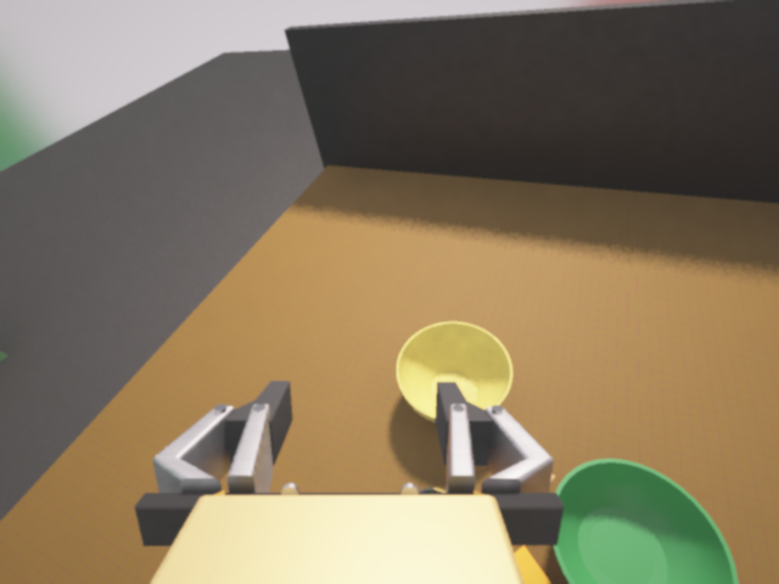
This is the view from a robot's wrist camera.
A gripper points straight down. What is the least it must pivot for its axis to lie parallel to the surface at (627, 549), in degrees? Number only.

90

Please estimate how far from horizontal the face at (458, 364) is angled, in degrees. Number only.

38

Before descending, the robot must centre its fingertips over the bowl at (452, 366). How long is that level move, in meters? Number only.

0.137

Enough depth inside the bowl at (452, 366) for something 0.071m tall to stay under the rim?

no

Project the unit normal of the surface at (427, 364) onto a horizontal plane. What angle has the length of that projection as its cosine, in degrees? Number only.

45

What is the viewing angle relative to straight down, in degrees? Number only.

44

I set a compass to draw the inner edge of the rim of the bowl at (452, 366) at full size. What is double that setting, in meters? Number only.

0.113

